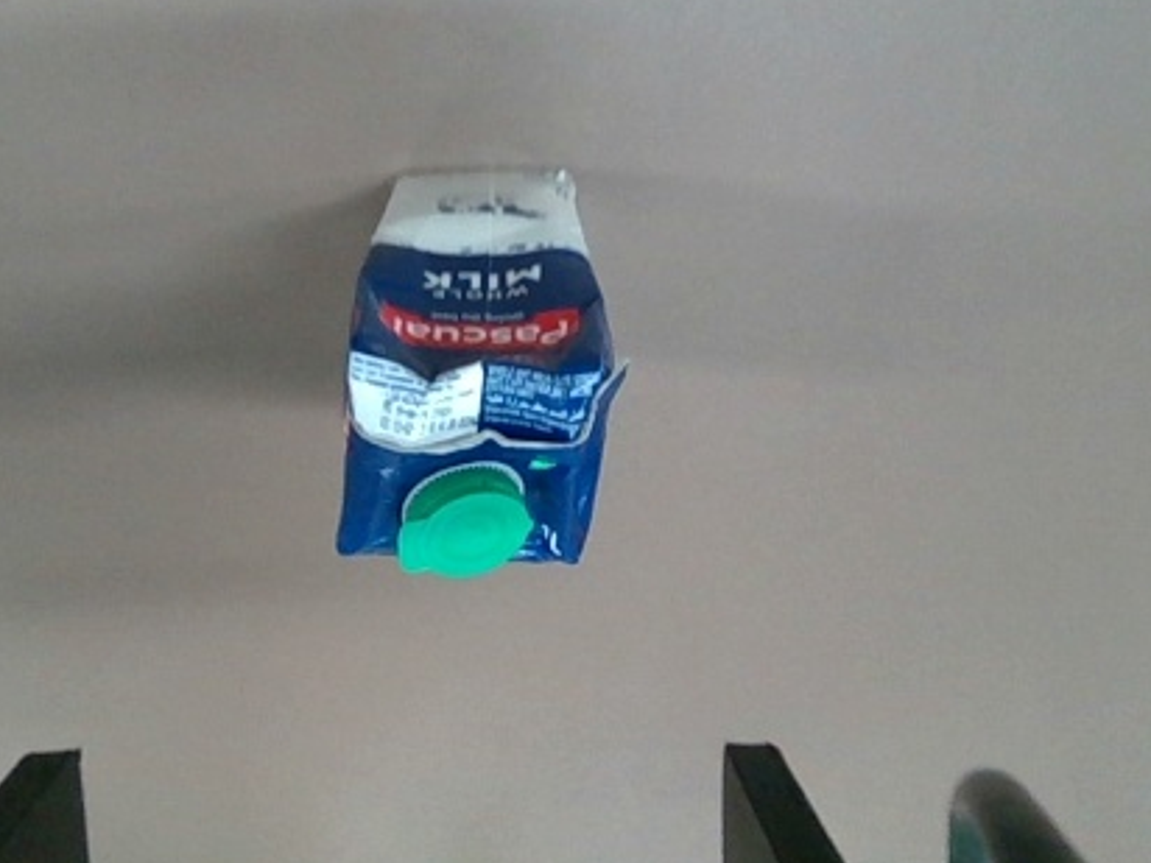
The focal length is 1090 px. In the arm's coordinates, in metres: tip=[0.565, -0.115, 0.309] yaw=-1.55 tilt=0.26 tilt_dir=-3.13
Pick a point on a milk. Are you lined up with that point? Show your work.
Milk: at (470, 437)
Going straight down, the gripper lands at: (427, 440)
Gap right in the picture ~ 0.011 m
Gap up in the picture ~ 0.001 m
Picture right, in the arm's axes = (cos(yaw), sin(yaw)) = (cos(-1.55), sin(-1.55)) = (0.021, -1.000)
Picture up, in the arm's axes = (-sin(yaw), cos(yaw)) = (1.000, 0.021)
Move = gap right * picture right + gap up * picture up = 0.011 * (0.021, -1.000) + 0.001 * (1.000, 0.021) = (0.001, -0.011) m
Target = tip + move = (0.565, -0.115) + (0.001, -0.011) = (0.566, -0.126) m
Distance to move = sqrt(0.001**2 + (-0.011)**2) = 0.011 m
Lined up (within 0.02 m)? 0.011 < 0.02, so yes
